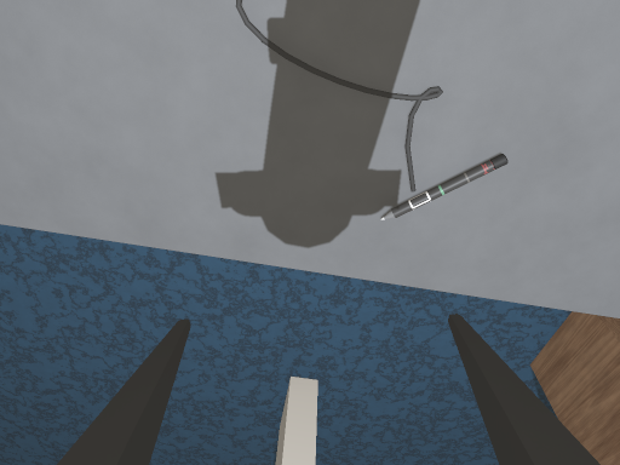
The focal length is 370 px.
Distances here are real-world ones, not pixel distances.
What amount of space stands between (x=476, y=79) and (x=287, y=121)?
0.544 ft

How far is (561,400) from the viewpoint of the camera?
1.704 meters

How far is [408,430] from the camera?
92.97 inches

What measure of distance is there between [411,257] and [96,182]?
34.8 centimetres

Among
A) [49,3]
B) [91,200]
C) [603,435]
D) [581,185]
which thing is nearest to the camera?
[49,3]

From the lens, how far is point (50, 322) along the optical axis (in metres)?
1.936

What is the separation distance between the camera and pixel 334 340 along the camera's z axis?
191.6 centimetres

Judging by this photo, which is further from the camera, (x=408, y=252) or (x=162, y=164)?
(x=408, y=252)

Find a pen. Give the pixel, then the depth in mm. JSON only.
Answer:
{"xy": [448, 187], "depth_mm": 360}

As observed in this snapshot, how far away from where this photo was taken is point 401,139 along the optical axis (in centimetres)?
34.6

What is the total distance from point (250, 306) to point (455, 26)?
5.418 ft

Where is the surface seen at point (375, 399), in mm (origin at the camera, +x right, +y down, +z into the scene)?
(388, 978, 2186)

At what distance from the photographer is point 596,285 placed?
0.433 metres

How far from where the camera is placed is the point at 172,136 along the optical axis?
354 millimetres

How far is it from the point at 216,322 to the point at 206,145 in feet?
5.435

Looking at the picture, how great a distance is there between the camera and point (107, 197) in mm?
396

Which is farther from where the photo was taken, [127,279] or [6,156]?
[127,279]

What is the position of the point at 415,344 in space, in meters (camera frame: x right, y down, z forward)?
(0.542, 0.573, 1.904)
